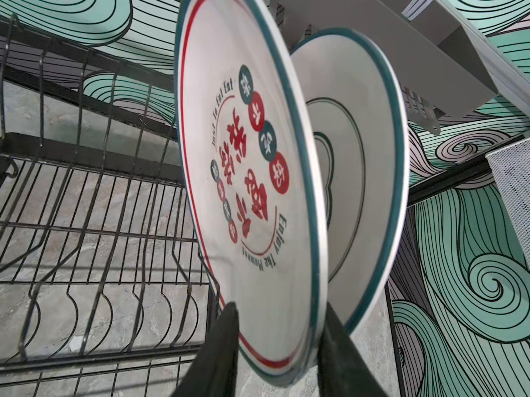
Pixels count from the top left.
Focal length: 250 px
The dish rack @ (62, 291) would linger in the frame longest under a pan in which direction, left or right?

Left

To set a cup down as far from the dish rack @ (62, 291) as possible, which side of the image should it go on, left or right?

Right

